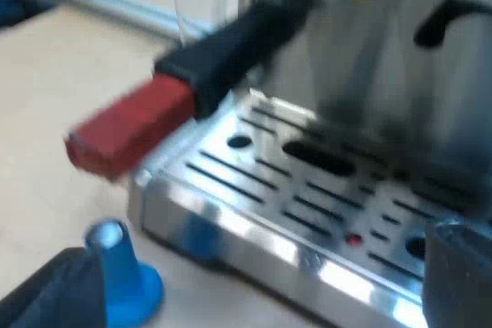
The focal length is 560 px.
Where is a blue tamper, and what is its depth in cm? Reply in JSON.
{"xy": [121, 274], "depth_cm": 33.2}
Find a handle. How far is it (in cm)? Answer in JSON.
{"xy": [235, 46], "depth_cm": 23.5}
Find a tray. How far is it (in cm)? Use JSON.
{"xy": [318, 192], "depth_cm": 36.4}
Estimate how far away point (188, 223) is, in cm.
36.4
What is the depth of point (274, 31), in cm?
25.6
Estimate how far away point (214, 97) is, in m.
0.223
